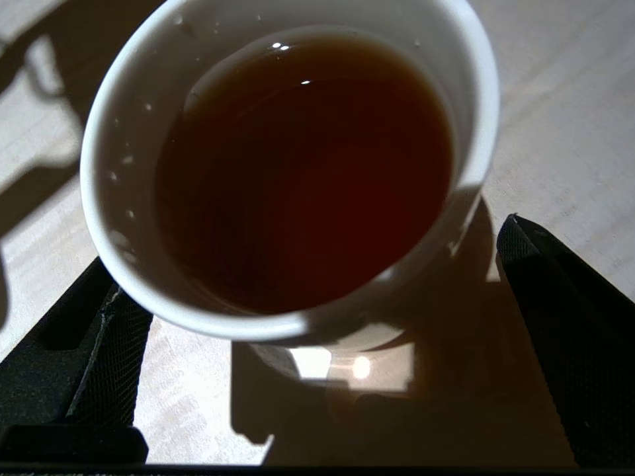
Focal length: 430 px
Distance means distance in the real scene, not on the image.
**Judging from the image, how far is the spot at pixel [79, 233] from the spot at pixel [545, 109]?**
Approximately 20.4 centimetres

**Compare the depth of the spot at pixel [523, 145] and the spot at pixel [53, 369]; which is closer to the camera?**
The spot at pixel [53, 369]

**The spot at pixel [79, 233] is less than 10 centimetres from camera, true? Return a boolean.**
False

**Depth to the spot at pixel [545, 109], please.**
Approximately 16.1 centimetres

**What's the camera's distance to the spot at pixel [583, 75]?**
Approximately 16.2 centimetres

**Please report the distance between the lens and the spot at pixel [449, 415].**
Approximately 14.1 centimetres

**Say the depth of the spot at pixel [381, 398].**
Approximately 14.7 centimetres

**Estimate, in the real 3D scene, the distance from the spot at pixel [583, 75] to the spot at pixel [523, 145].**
Approximately 3.6 centimetres

